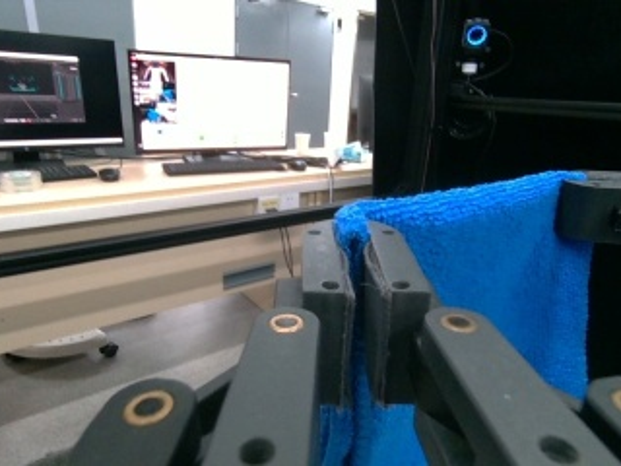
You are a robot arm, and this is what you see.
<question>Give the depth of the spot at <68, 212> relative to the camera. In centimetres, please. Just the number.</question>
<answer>106.3</answer>
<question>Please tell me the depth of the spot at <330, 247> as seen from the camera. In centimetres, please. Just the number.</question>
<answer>9.7</answer>
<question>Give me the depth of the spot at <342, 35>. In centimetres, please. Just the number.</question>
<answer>467.5</answer>
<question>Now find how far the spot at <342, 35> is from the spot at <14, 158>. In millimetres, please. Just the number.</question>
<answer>4051</answer>
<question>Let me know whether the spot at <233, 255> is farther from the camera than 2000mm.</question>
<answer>No</answer>
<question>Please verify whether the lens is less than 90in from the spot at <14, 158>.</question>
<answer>Yes</answer>
